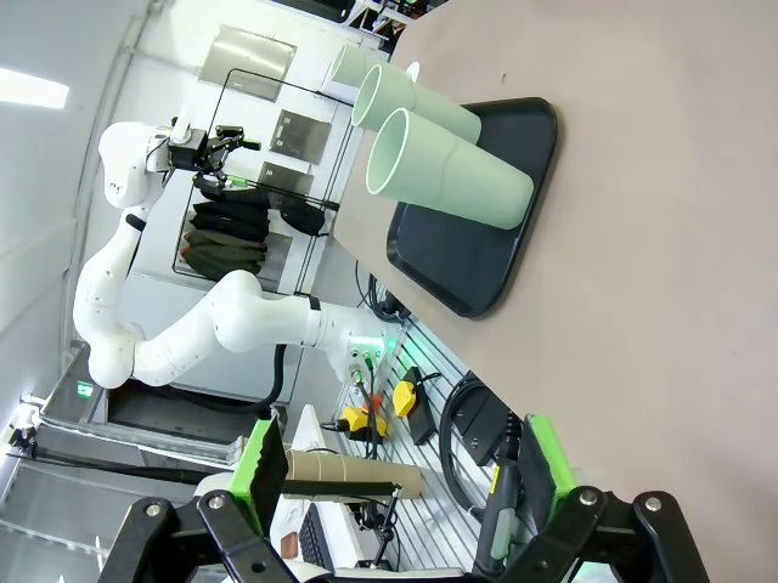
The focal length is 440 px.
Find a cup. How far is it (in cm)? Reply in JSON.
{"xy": [422, 164], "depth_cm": 37.1}
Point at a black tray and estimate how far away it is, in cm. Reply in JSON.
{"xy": [460, 258], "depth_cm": 54.6}
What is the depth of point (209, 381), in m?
4.41
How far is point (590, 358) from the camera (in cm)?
33.4
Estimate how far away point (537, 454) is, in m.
0.12
